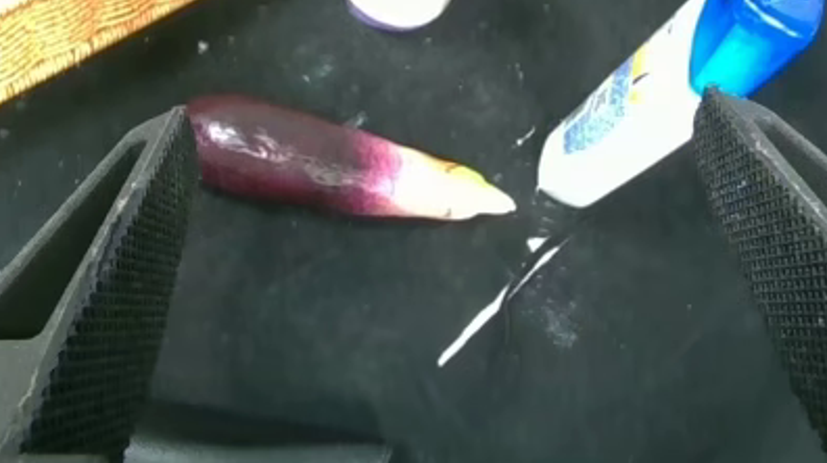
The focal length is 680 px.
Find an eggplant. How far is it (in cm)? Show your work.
Pixel: (280, 155)
Endpoints: (335, 209), (358, 131)
Size in the image = √((358 − 335)² + (209 − 131)²) = 81 px
True size ≈ 3.8 cm
Distance from the camera = focal length × true size ÷ size in the image = 680 × 3.8 ÷ 81 = 31.9 cm
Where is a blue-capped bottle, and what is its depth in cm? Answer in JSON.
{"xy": [744, 23], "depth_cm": 22.8}
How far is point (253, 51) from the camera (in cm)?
36.1
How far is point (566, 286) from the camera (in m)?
0.346
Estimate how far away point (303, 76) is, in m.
0.361
